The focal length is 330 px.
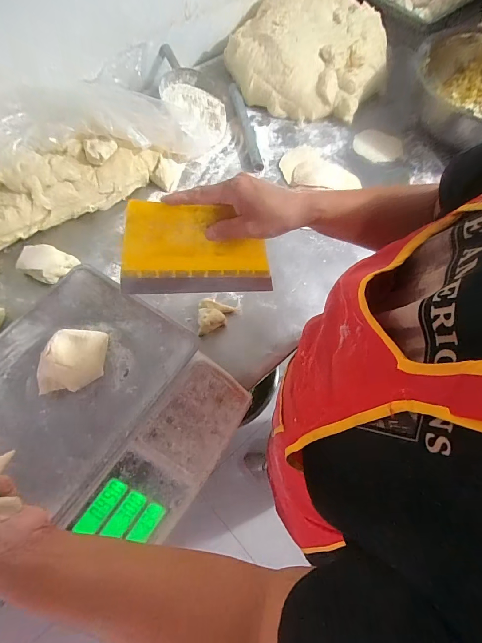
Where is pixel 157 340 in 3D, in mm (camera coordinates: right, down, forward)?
(-120, 29, 487)

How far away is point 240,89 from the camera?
849 mm

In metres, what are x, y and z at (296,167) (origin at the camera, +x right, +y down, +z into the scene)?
(0.132, -0.357, 0.769)

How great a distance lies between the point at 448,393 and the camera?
6.82 inches

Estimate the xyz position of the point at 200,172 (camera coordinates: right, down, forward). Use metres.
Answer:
(-0.089, -0.345, 0.781)

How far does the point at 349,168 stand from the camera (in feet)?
2.538

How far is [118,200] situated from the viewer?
2.369ft

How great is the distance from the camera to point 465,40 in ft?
2.709

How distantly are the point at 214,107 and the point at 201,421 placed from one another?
29.29 inches

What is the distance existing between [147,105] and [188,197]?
45.4 cm

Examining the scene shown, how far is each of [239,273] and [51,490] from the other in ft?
1.153

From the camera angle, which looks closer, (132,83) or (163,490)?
(163,490)

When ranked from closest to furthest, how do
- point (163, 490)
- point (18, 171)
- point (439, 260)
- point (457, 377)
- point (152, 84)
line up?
point (457, 377) < point (439, 260) < point (163, 490) < point (18, 171) < point (152, 84)

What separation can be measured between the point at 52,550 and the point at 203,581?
0.128m

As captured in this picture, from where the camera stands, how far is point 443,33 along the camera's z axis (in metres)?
0.839

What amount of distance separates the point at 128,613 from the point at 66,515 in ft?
0.646

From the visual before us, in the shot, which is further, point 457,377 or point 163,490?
point 163,490

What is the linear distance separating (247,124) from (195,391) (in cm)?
70.5

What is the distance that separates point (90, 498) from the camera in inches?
16.42

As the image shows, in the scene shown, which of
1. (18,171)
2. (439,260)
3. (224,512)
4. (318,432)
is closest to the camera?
(439,260)

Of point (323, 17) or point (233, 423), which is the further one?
point (323, 17)

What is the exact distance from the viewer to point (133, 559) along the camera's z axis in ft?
0.922

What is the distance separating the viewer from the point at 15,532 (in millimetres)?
278
